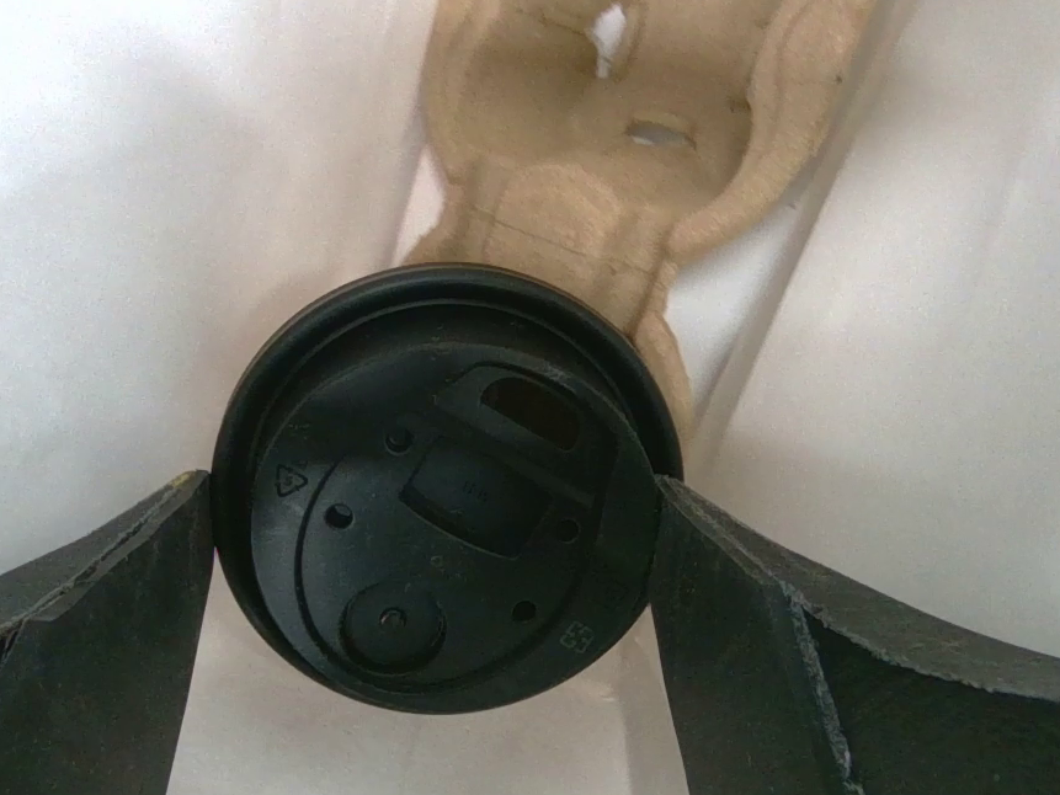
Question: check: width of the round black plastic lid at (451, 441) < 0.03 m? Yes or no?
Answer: No.

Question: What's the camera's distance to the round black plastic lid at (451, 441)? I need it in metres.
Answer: 0.134 m.

